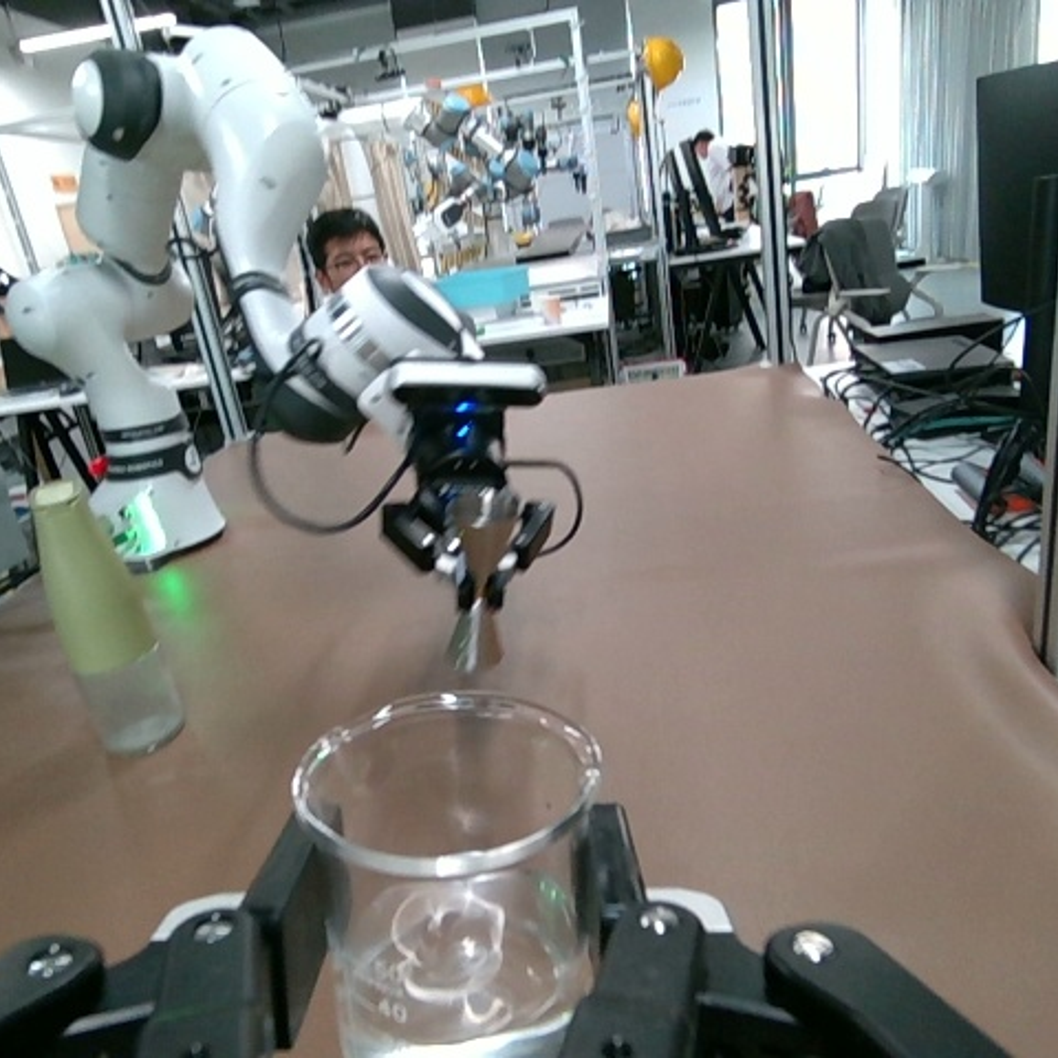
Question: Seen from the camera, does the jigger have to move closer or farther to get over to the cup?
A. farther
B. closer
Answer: B

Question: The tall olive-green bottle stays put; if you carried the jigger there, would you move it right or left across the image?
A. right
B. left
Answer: B

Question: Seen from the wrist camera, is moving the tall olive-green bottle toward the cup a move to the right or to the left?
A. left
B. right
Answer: B

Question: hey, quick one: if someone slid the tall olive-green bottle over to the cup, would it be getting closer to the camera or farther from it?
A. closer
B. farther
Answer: A

